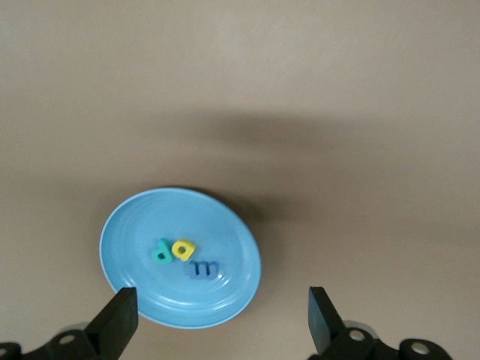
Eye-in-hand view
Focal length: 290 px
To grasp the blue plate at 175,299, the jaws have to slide left.
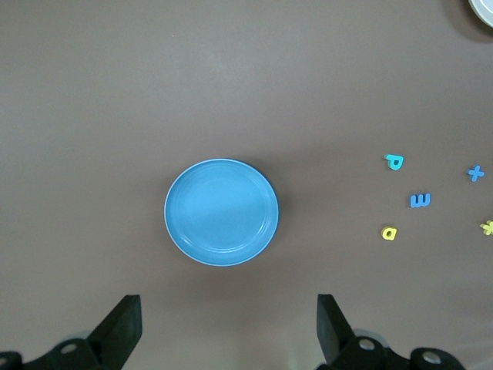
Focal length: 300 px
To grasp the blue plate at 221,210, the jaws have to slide left.
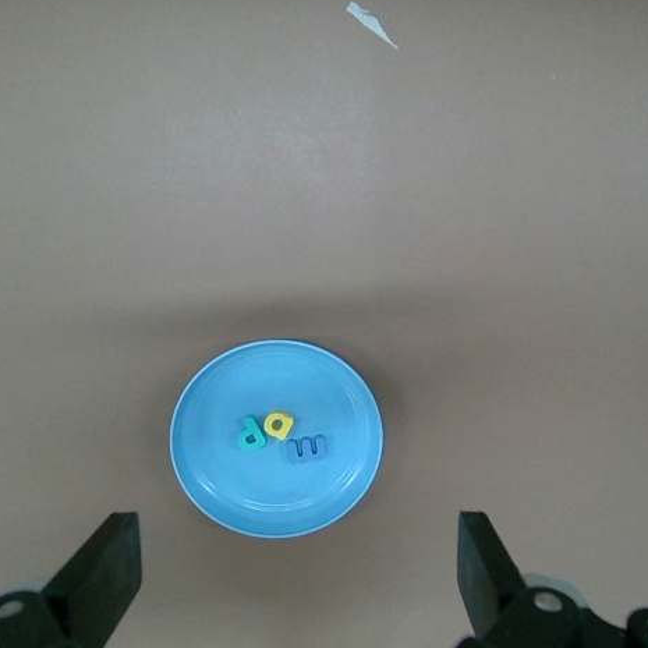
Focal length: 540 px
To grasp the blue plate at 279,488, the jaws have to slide left.
